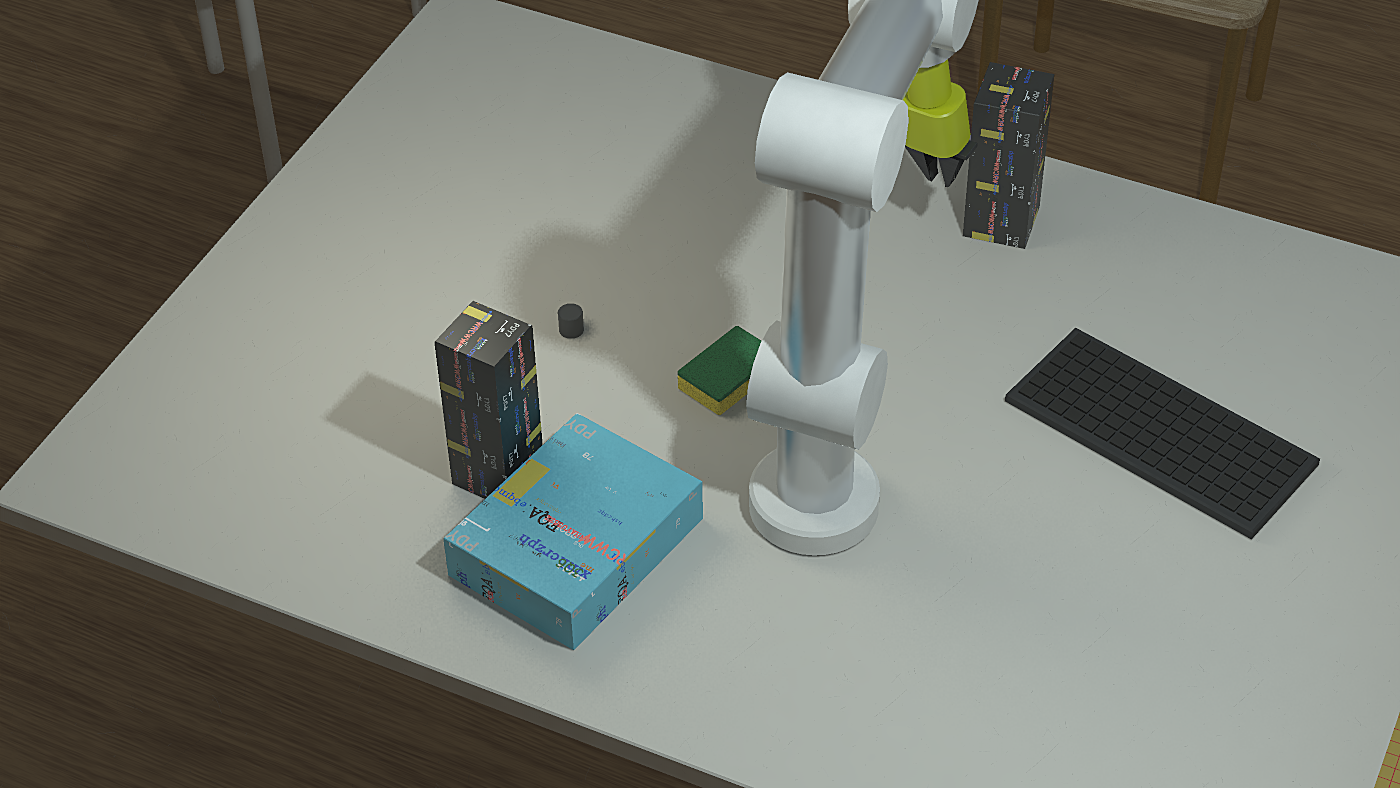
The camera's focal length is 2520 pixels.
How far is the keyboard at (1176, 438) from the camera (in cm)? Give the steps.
Physical size ≈ 29.9 cm
Opposite edges: (1039, 362), (1287, 499)
Size in the image = √((1287 - 1039)² + (499 - 362)²) = 283 px
Depth = focal length · physical size / size in the image = 2520 · 29.9 / 283 = 266.2 cm
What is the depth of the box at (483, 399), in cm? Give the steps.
Physical size ≈ 9.4 cm
Opposite edges: (442, 403), (537, 394)
Size in the image = √((537 - 442)² + (403 - 394)²) = 95 px
Depth = focal length · physical size / size in the image = 2520 · 9.4 / 95 = 249.3 cm
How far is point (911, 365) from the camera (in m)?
2.698
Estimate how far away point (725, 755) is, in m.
2.349
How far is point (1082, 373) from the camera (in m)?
2.666
